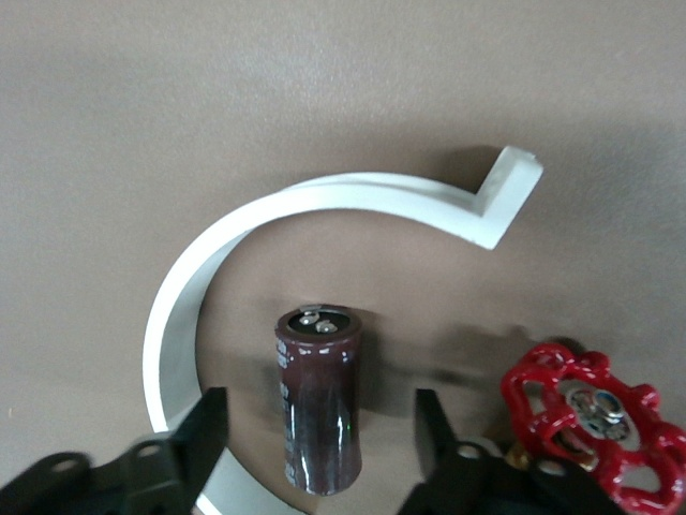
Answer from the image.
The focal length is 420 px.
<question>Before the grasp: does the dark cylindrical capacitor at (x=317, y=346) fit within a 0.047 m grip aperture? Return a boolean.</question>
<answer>True</answer>
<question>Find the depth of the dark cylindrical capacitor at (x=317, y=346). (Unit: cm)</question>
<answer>13.3 cm</answer>
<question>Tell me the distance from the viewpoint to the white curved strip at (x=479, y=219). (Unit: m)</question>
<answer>0.114 m</answer>
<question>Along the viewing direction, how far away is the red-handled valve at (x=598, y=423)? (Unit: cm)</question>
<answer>11.4 cm</answer>
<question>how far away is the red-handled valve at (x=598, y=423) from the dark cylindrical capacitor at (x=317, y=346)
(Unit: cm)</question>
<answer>8.3 cm</answer>
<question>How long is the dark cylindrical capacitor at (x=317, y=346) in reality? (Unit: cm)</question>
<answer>6.6 cm</answer>
